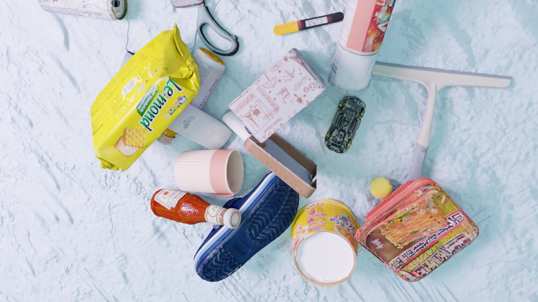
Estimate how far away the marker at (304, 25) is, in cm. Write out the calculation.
Edge pixels: (273, 31), (343, 15)
True size parallel to the image plane ≈ 12.6 cm
Apparent size = √((343 − 273)² + (31 − 15)²) = 72 px
Focal length ≈ 390 px
Distance from the camera = focal length × true size / apparent size = 390 × 12.6 / 72 = 68.2 cm
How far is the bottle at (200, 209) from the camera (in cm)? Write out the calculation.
Edge pixels: (150, 199), (240, 222)
True size parallel to the image plane ≈ 17.3 cm
Apparent size = √((240 − 150)² + (222 − 199)²) = 93 px
Distance from the camera = focal length × true size / apparent size = 390 × 17.3 / 93 = 72.5 cm
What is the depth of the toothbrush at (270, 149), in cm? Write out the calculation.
Edge pixels: (225, 111), (316, 187)
True size parallel to the image plane ≈ 21.5 cm
Apparent size = √((316 − 225)² + (187 − 111)²) = 119 px
Distance from the camera = focal length × true size / apparent size = 390 × 21.5 / 119 = 70.5 cm
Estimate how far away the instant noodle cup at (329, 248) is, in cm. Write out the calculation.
Edge pixels: (324, 199), (324, 286)
True size parallel to the image plane ≈ 16.2 cm
Apparent size = 286 − 199 = 87 px
Distance from the camera = focal length × true size / apparent size = 390 × 16.2 / 87 = 72.6 cm
